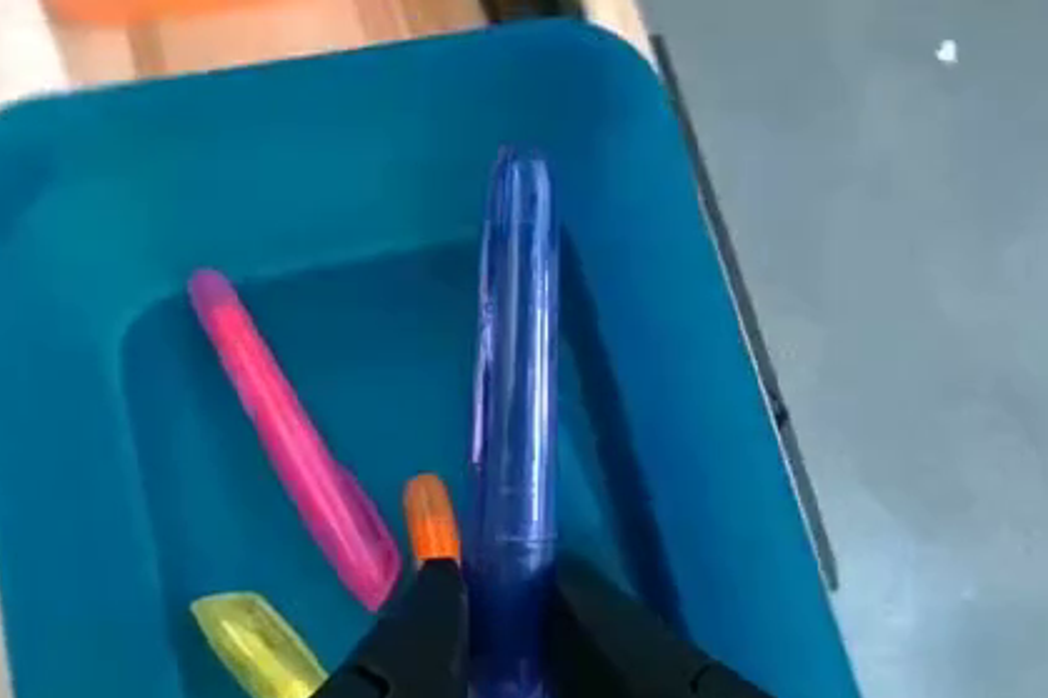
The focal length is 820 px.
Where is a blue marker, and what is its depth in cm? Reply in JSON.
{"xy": [511, 376], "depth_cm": 10.2}
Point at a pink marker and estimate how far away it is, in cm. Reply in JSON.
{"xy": [286, 464], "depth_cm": 18.3}
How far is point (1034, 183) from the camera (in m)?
1.22
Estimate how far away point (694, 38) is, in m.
1.22
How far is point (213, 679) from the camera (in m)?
0.18
